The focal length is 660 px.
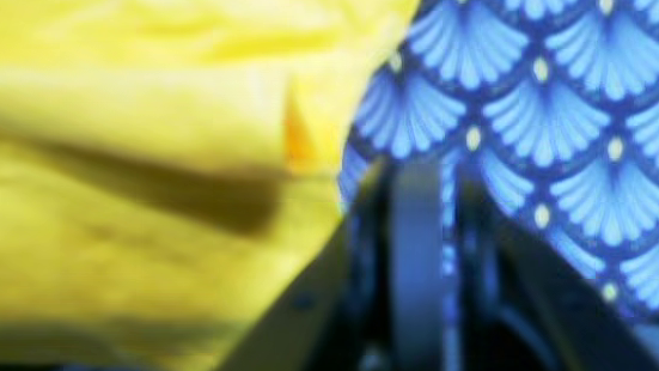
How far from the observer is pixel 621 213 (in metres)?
0.167

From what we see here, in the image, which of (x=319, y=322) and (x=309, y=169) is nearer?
(x=319, y=322)

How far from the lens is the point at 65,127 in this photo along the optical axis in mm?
186

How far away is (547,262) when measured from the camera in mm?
87

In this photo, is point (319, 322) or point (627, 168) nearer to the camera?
point (319, 322)

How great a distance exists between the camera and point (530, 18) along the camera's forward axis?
172mm

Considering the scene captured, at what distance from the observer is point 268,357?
0.075 m

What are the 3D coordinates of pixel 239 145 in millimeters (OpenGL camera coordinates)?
(-22, 10, -179)

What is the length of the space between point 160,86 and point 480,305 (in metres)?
0.120

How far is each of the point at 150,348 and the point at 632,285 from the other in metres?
0.136

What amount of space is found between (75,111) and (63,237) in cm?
3.3

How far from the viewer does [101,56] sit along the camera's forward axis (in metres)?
0.186

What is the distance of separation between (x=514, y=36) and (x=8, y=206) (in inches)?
5.53

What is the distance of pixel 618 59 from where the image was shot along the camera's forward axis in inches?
6.63

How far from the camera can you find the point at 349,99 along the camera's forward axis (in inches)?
7.01

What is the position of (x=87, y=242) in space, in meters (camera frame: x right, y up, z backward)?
(-0.063, -0.016, -0.188)

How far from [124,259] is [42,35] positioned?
6.1cm

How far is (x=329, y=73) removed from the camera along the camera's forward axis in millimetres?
179

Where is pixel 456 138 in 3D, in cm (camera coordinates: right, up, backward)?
(3.4, 1.2, -17.4)
